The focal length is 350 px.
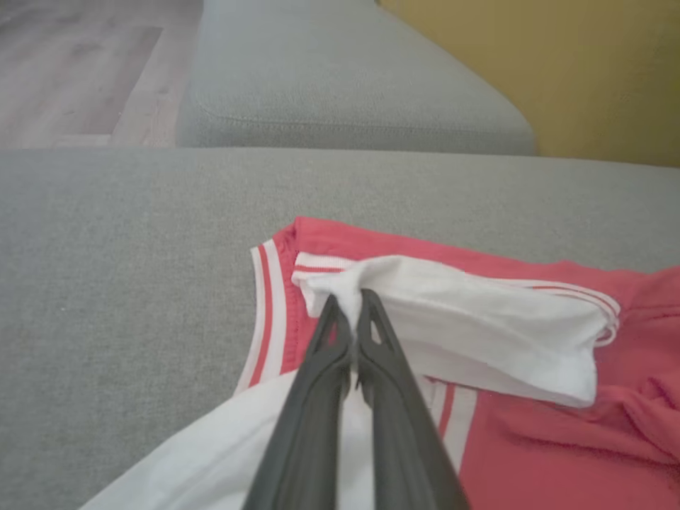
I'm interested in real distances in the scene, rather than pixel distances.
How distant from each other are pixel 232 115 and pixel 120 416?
0.39m

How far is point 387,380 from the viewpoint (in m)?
0.07

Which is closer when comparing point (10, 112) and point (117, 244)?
point (117, 244)

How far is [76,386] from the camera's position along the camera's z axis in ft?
0.45

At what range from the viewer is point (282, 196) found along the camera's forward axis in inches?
9.84

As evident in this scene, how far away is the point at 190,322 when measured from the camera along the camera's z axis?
0.16 m

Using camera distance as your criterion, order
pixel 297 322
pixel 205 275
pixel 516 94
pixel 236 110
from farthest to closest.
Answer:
pixel 516 94, pixel 236 110, pixel 205 275, pixel 297 322

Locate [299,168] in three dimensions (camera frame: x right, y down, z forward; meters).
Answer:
(-0.033, -0.071, 0.287)

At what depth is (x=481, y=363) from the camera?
131mm

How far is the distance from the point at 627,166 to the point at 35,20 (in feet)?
8.28

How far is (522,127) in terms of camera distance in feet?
1.85

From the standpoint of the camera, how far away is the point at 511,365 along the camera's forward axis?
0.428 ft

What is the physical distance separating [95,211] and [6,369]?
0.359 feet

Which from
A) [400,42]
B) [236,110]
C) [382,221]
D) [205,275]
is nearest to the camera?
[205,275]

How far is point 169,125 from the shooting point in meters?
1.09

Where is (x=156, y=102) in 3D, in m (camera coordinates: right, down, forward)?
(-0.623, -0.518, 1.199)

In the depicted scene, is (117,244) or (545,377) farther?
(117,244)

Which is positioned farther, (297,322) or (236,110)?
(236,110)

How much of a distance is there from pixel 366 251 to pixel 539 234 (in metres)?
0.14

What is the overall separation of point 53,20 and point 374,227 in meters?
2.42

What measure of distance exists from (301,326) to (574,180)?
320mm

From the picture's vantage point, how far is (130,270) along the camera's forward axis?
0.18 meters

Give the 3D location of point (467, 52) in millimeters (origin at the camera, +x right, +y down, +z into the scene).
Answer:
(292, -466, 792)
